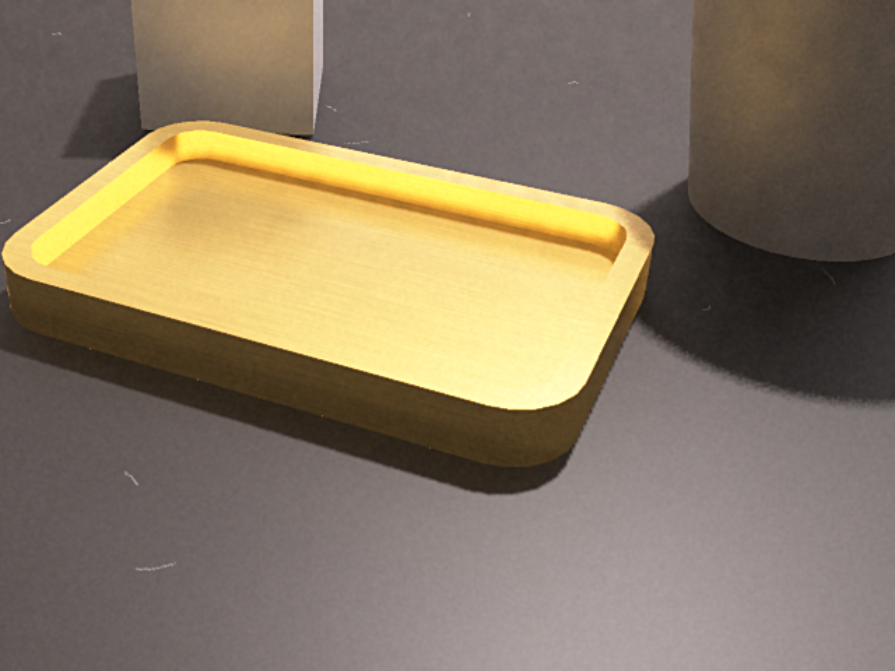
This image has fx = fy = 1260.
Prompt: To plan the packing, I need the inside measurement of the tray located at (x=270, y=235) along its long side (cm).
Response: 11.9 centimeters

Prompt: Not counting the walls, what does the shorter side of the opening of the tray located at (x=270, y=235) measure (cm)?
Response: 7.4 centimeters

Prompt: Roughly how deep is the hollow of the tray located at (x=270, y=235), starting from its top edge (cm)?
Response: 0.8 centimeters

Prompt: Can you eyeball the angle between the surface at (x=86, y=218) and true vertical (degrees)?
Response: 0 degrees

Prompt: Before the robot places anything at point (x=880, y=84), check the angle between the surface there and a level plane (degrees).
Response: 82 degrees

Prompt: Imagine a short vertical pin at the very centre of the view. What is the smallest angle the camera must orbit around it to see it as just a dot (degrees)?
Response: 56 degrees

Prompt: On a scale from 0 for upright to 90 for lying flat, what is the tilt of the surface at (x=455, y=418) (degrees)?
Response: 0 degrees

